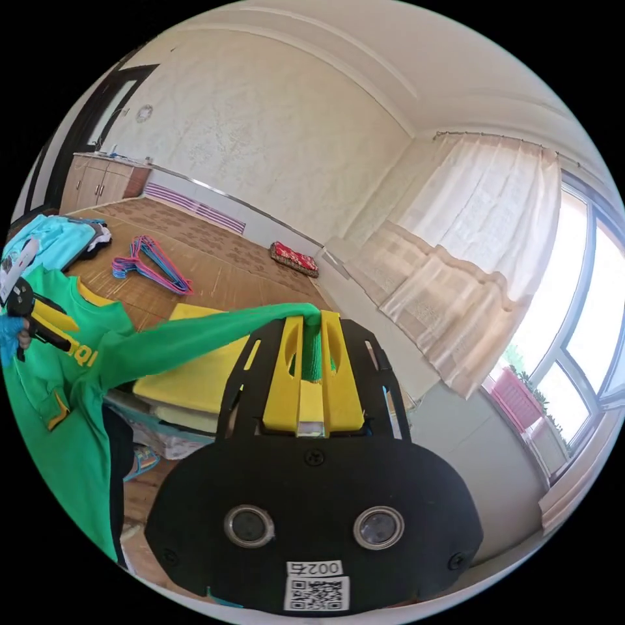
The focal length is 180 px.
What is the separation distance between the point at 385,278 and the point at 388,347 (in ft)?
1.969

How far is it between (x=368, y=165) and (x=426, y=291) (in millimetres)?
2085

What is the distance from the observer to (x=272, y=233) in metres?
2.147

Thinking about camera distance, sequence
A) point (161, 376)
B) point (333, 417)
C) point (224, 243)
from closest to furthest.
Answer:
point (333, 417) → point (161, 376) → point (224, 243)

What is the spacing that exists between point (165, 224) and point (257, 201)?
1158 millimetres

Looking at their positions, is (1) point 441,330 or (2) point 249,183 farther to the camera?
(2) point 249,183

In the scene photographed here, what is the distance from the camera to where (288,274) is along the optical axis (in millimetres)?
1775

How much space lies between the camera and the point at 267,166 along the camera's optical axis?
5.460 ft

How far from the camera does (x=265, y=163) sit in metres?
1.634

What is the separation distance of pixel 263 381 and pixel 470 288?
138.5 centimetres

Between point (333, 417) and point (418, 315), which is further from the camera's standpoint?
point (418, 315)

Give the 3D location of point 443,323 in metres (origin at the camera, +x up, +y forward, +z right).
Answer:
(-0.044, 1.014, 0.839)

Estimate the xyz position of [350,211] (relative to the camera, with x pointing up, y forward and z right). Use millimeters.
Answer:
(1495, 2342, 513)

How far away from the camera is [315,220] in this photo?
225.5 cm

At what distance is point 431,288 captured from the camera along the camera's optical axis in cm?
115.7

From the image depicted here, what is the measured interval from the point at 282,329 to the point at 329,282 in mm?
1997

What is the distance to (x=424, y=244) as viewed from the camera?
1.303 metres

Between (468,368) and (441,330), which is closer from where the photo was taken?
(468,368)

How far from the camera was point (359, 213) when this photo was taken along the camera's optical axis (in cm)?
234.3

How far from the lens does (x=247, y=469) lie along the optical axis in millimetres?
40

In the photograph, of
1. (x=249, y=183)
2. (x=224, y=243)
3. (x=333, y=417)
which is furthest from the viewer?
(x=249, y=183)

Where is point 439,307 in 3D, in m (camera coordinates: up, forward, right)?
(0.060, 1.069, 0.849)

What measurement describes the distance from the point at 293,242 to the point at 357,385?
2.469 m
